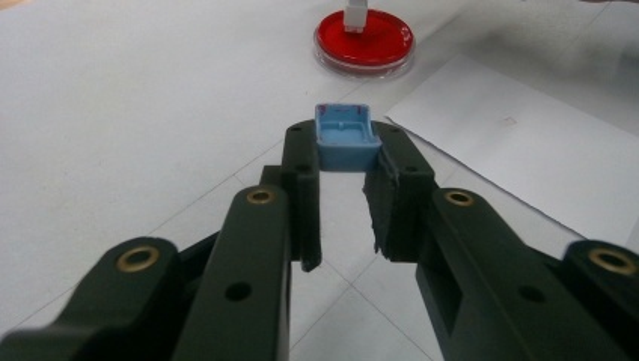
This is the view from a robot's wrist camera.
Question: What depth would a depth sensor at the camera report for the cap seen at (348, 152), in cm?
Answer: 10.3

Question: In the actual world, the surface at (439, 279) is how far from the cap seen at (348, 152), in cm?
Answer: 4.5

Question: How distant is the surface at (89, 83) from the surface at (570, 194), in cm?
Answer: 32.7

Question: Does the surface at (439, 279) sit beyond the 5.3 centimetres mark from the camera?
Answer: Yes

